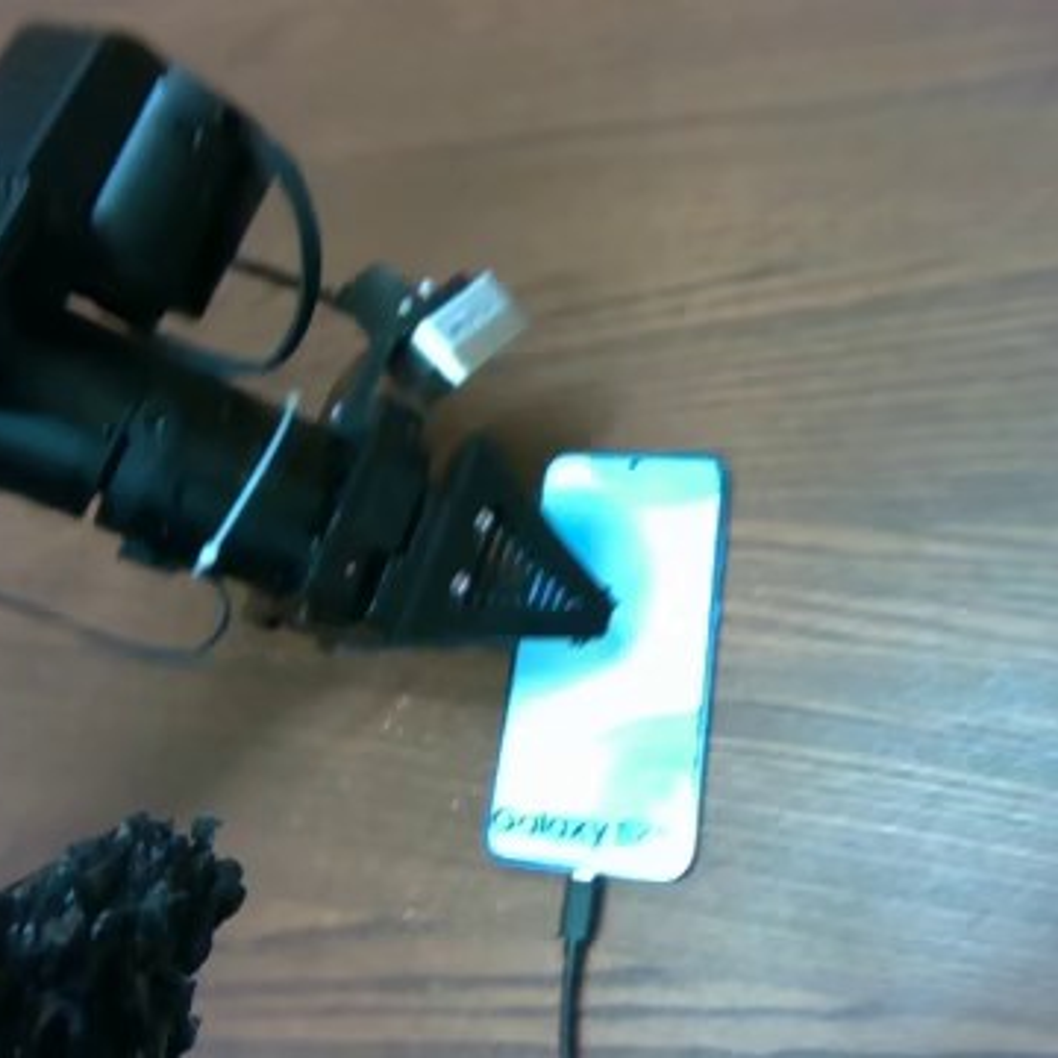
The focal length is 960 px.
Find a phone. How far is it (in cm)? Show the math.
Pixel: (598, 806)
Edges: (588, 871), (635, 454)
Apparent size = √((635 − 588)² + (871 − 454)²) = 420 px
Actual size ≈ 15.9 cm
Distance from the camera = focal length × actual size / apparent size = 960 × 15.9 / 420 = 36.3 cm
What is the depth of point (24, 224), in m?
0.23
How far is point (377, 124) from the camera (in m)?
0.52
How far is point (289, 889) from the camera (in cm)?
36.6
